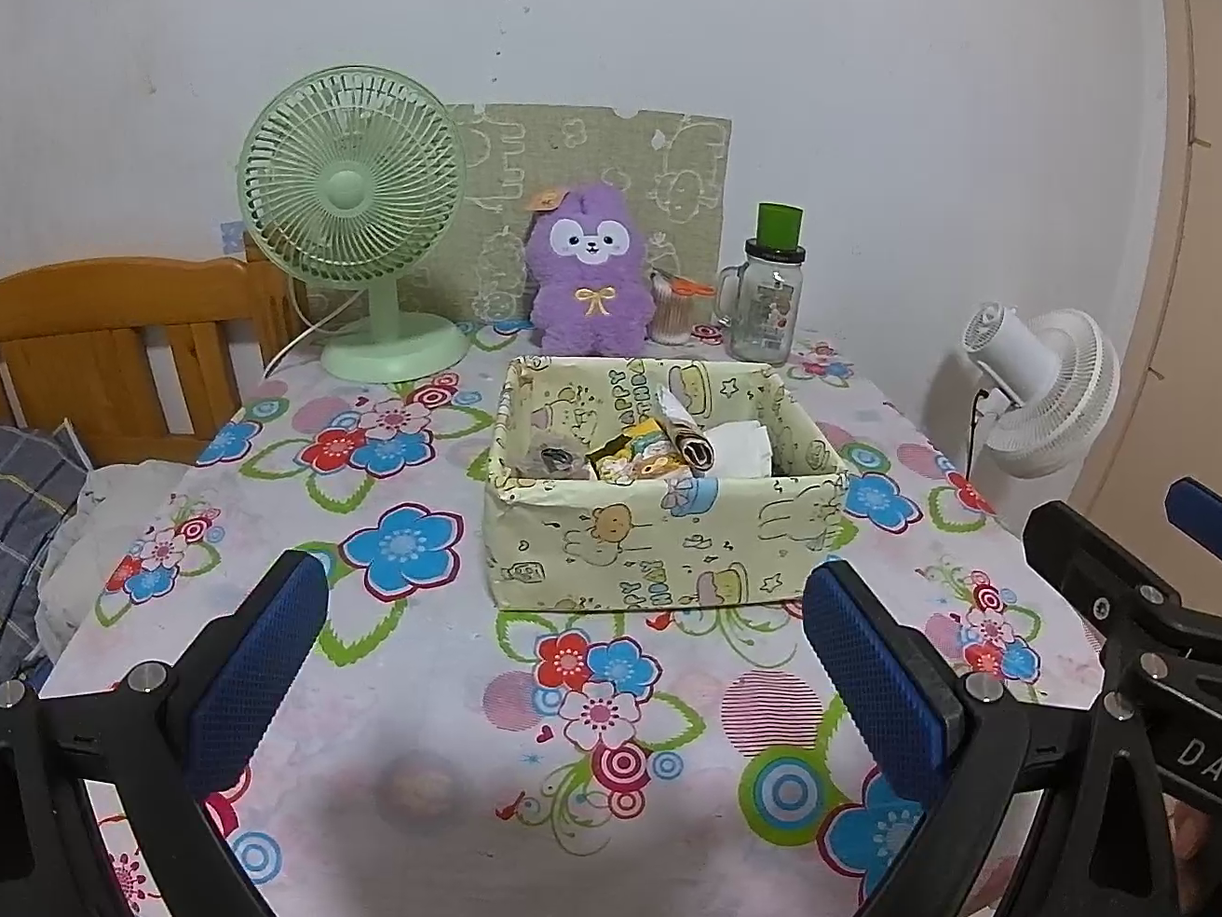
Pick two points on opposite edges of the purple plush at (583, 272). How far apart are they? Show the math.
Physical size: about 12.7 cm
Edges: (535, 277), (645, 267)
Size in pixels = sqrt((645 - 535)^2 + (277 - 267)^2) = 110 px
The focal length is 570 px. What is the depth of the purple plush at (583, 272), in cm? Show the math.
Distance from the camera = focal length * physical size / size in pixels = 570 * 12.7 / 110 = 65.8 cm
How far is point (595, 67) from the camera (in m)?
0.625
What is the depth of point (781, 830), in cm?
19.3
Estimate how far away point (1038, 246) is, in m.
0.749
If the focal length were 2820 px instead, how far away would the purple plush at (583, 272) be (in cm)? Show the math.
Distance from the camera = focal length * physical size / size in pixels = 2820 * 12.7 / 110 = 325.6 cm
